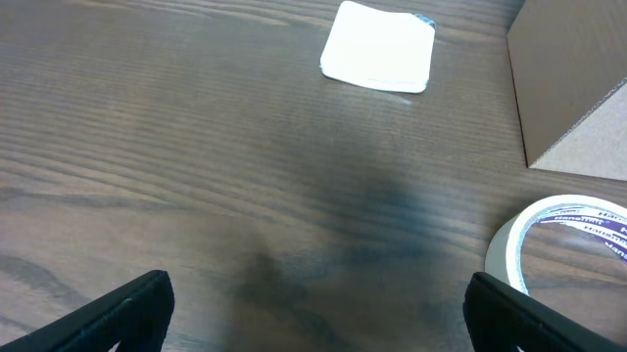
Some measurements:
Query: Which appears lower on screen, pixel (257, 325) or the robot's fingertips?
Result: Pixel (257, 325) is lower in the shot.
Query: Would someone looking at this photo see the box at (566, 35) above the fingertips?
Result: Yes.
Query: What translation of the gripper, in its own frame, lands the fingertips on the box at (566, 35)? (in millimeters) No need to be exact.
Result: 142 millimetres right, 66 millimetres up and 124 millimetres forward from the fingertips.
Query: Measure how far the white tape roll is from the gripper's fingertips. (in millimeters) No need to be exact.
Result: About 168 millimetres straight-line.
